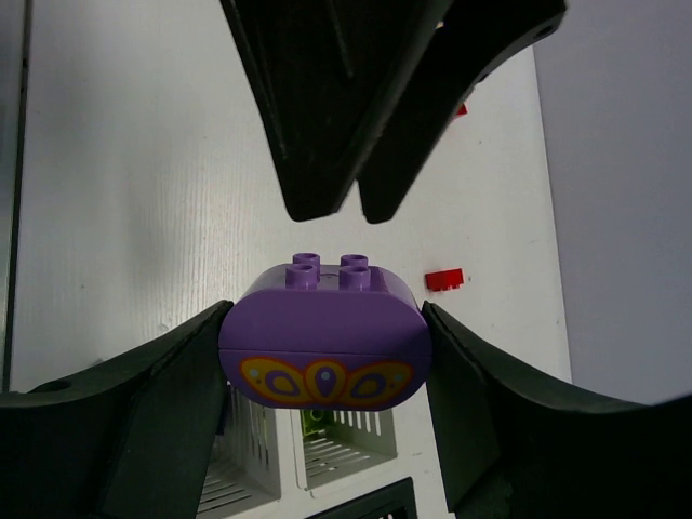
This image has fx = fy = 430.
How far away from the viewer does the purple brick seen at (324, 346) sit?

about 12.0cm

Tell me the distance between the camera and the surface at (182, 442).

about 9.9cm

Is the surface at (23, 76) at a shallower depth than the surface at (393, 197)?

no

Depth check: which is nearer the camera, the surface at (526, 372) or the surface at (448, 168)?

the surface at (526, 372)

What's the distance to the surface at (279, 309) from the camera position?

about 11.8cm

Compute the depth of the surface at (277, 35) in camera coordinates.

about 10.4cm

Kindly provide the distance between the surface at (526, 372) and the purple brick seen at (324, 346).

about 5.4cm

